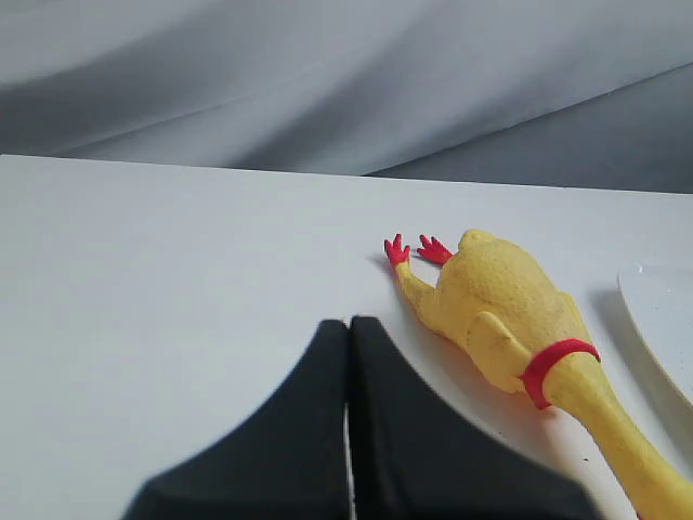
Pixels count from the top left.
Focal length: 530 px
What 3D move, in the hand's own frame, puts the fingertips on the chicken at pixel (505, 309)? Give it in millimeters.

Right 99 mm, down 90 mm and forward 199 mm.

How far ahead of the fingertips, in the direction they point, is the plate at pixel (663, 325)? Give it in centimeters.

26.2 cm.

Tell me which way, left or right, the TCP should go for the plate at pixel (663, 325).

Right.

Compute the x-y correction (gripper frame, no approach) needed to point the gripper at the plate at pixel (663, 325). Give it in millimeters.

Right 242 mm and down 137 mm.

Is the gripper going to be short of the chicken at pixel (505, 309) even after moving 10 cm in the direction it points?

Yep.

